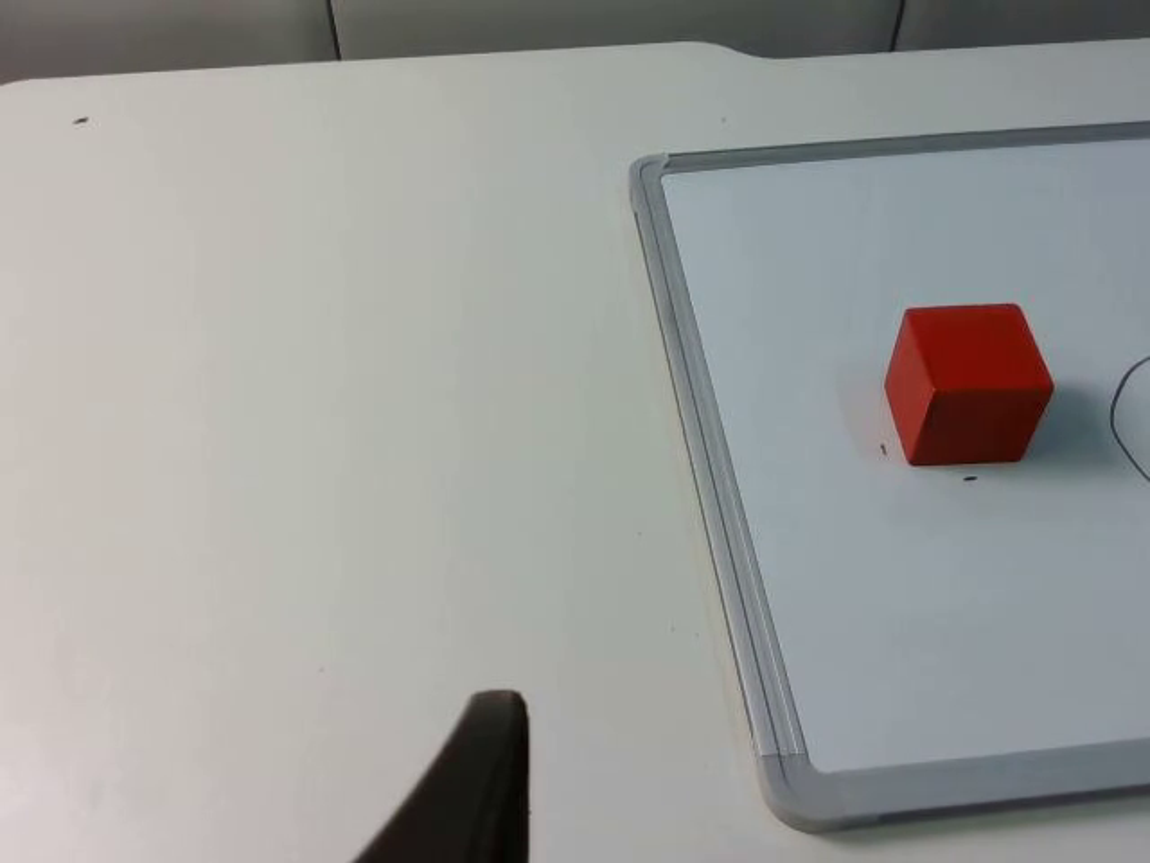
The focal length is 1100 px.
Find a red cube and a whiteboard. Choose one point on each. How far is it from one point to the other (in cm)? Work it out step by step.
Red cube: pixel (967, 378), depth: about 44.6 cm
Whiteboard: pixel (960, 610), depth: about 43.8 cm
Difference in the image plane: about 9.2 cm
Depth difference = 44.6 - 43.8 = 0.8 cm
Distance = sqrt(difference in the image plane^2 + depth difference^2) = sqrt(9.2^2 + 0.8^2) = 9.2 cm
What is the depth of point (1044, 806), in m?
0.392
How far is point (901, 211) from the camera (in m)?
0.605
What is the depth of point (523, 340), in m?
0.548
